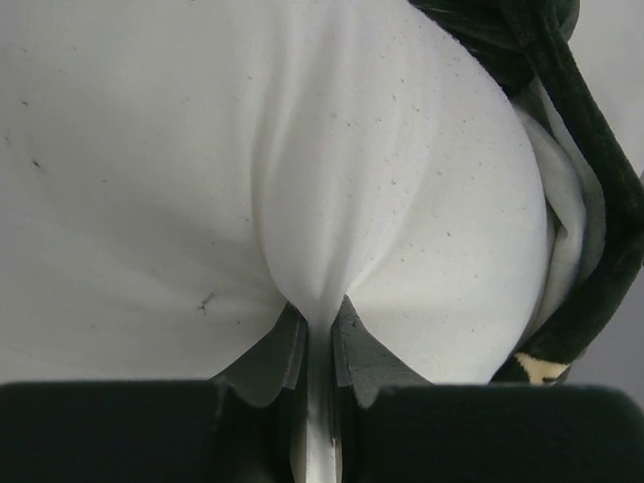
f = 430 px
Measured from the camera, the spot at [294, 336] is 10.0 cm away.
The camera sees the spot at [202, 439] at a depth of 3.2 cm.
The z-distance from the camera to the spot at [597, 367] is 82.3 cm.
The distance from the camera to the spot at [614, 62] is 61.6 cm.
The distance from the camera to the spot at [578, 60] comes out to 56.4 cm.
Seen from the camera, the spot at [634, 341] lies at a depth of 79.1 cm.
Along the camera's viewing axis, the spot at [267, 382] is 7.4 cm out.
